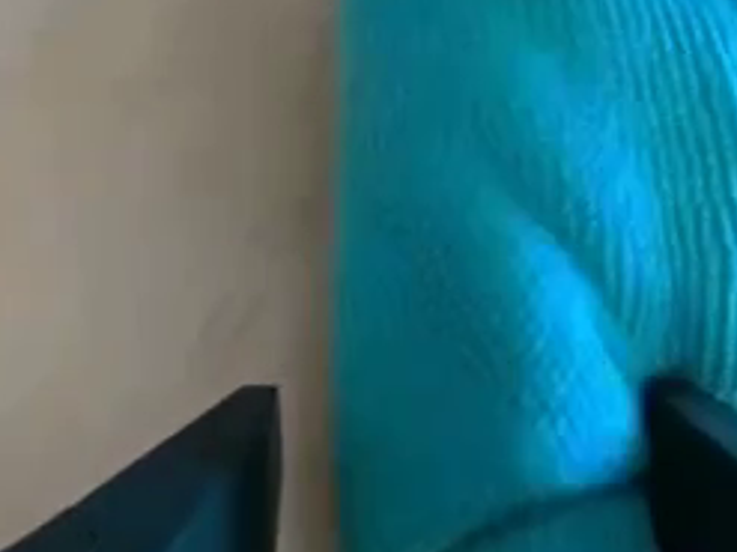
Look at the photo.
What's the camera's distance to the surface at x=222, y=458? Round it.
=> 8 centimetres.
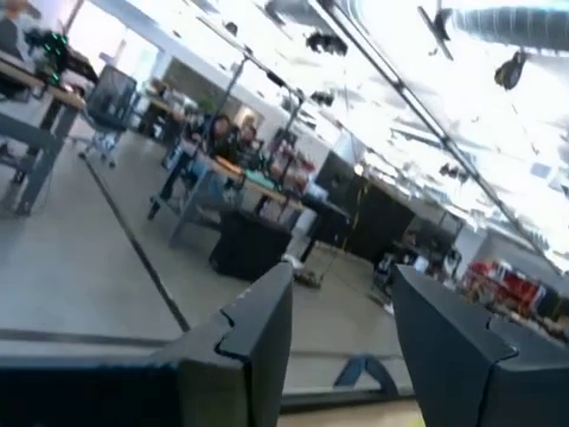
What's the camera's distance to the surface at x=94, y=230? Round it.
=> 291 centimetres.
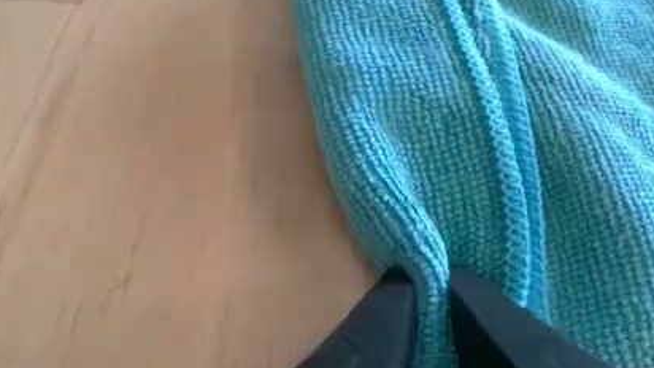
What's the camera's distance to the surface at x=448, y=135? Round it.
=> 11 centimetres.
